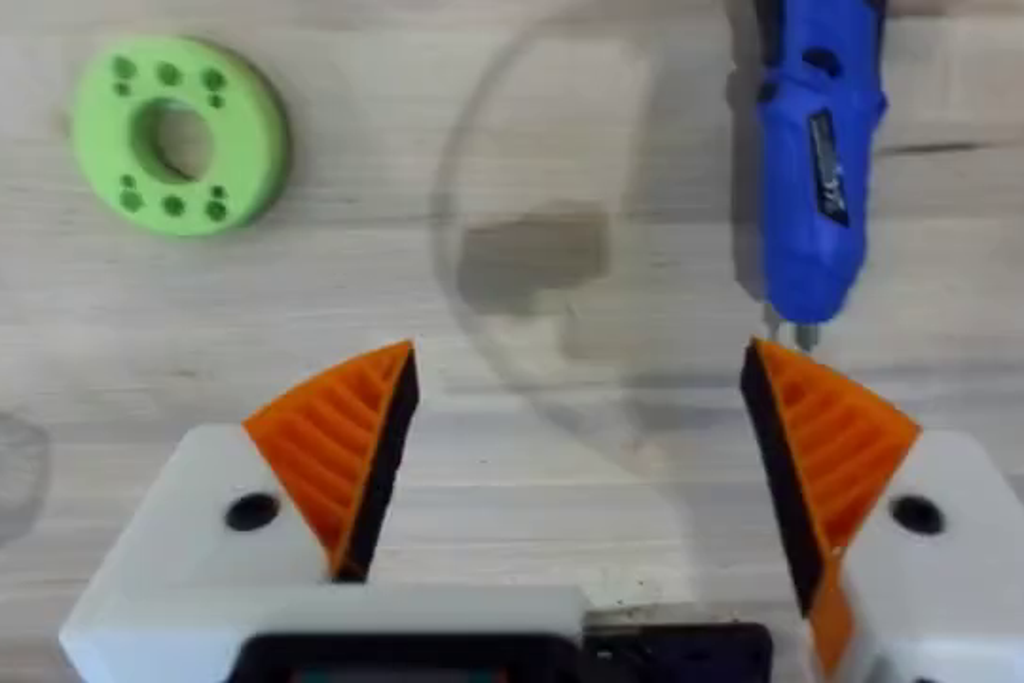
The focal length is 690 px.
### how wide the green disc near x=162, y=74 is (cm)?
9.2 cm

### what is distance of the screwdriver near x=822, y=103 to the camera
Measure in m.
0.285 m

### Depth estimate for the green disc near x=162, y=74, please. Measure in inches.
11.9 in

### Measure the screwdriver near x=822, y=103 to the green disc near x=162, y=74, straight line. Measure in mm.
282 mm

